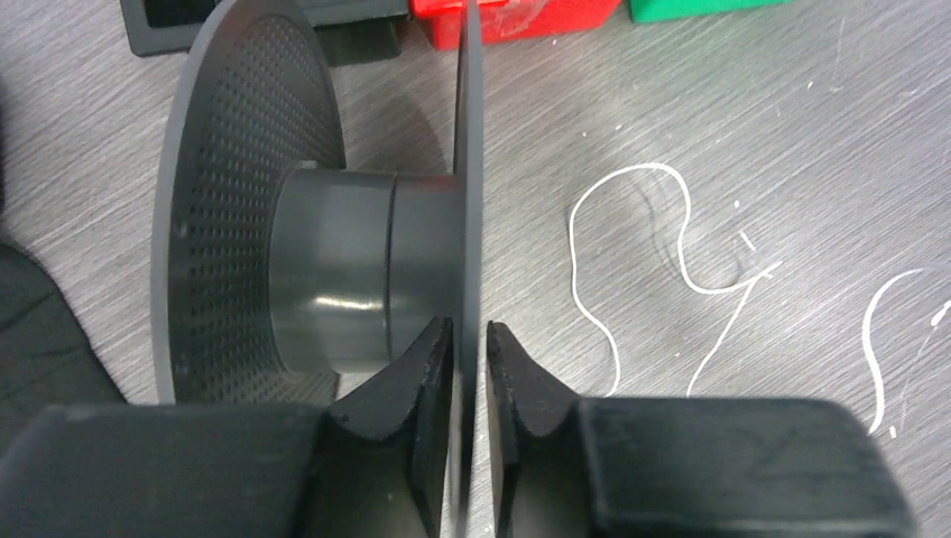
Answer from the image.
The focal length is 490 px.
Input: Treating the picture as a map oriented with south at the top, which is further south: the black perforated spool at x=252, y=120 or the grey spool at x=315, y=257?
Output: The black perforated spool.
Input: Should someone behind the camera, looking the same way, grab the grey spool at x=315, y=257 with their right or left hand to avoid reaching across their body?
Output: Left.
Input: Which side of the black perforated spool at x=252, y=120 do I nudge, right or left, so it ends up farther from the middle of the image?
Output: Right.
